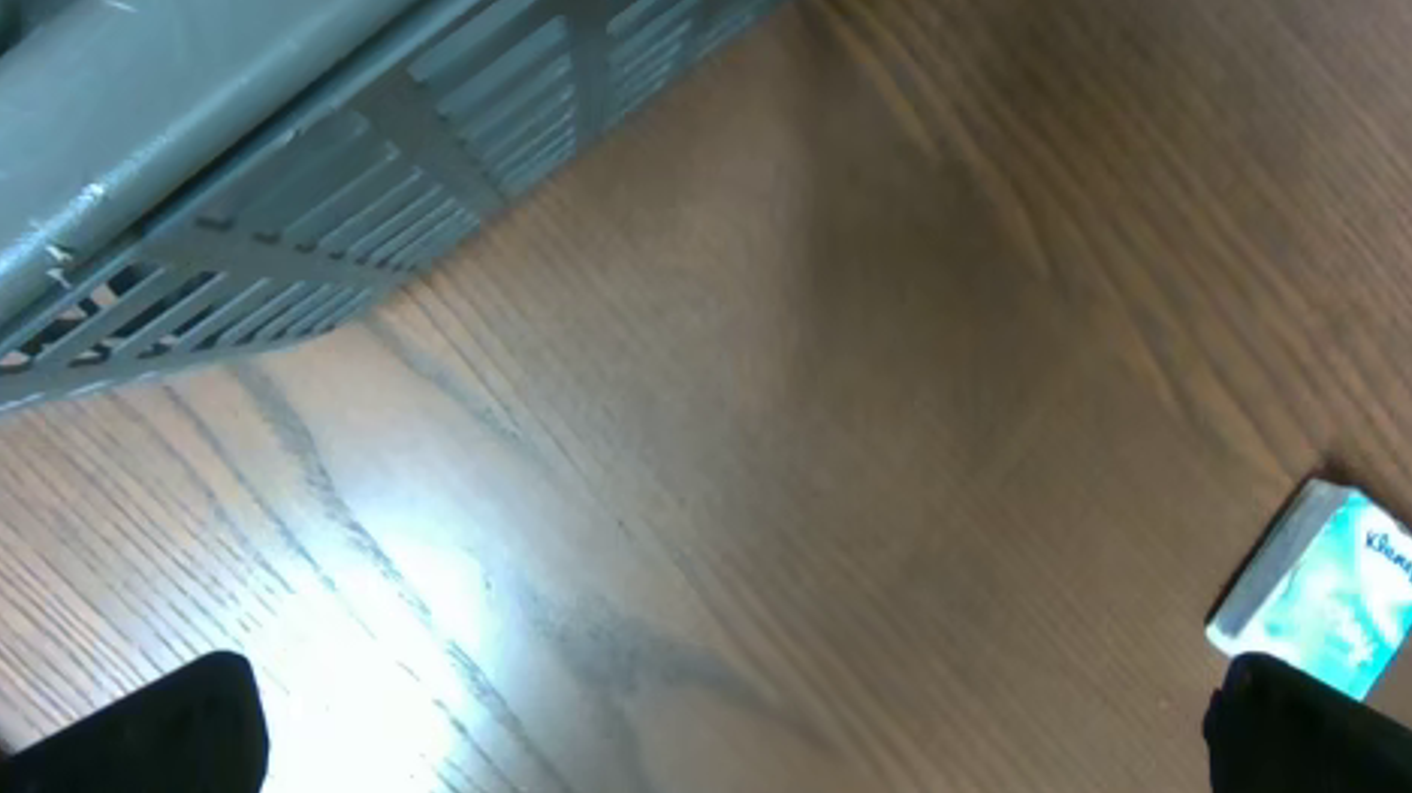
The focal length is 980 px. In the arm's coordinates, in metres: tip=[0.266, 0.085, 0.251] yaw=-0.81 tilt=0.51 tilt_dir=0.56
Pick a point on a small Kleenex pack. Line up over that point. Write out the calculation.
Small Kleenex pack: at (1335, 589)
Spot straight below the gripper: (644, 490)
Error right in the picture ~ 0.244 m
Error up in the picture ~ -0.032 m
Picture right, in the arm's axes = (cos(yaw), sin(yaw)) = (cos(-0.81), sin(-0.81)) = (0.689, -0.724)
Picture up, in the arm's axes = (-sin(yaw), cos(yaw)) = (0.724, 0.689)
Move = error right * picture right + error up * picture up = 0.244 * (0.689, -0.724) + (-0.032) * (0.724, 0.689) = (0.145, -0.199) m
New position = tip + move = (0.266, 0.085) + (0.145, -0.199) = (0.411, -0.114) m
Length of the move = sqrt(0.145**2 + (-0.199)**2) = 0.246 m
Lined up before the move (within 0.02 m)? 0.246 >= 0.02, so no
